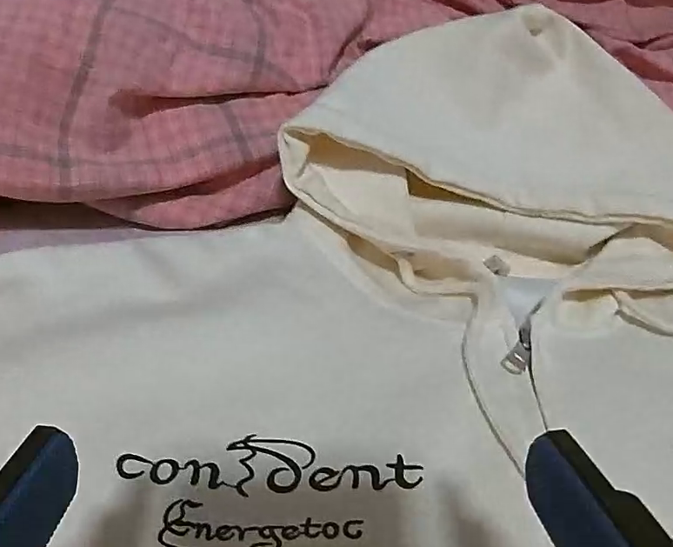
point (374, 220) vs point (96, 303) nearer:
point (96, 303)
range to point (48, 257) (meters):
0.257
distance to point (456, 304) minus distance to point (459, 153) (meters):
-0.047
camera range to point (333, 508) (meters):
0.168
